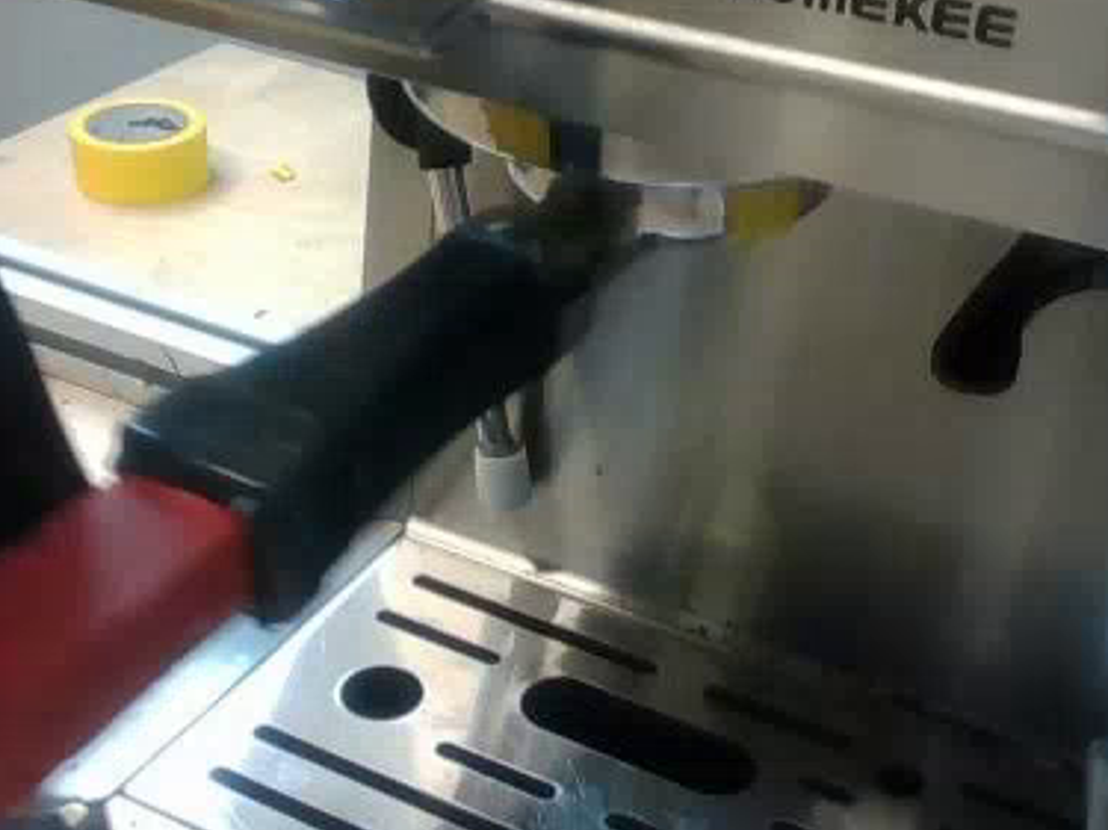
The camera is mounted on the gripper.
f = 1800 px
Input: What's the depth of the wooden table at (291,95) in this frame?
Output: 83.3 centimetres
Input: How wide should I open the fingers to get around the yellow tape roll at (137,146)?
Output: 5.2 centimetres
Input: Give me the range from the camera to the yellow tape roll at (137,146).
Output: 72.3 centimetres
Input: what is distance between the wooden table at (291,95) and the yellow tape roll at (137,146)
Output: 12.6 centimetres
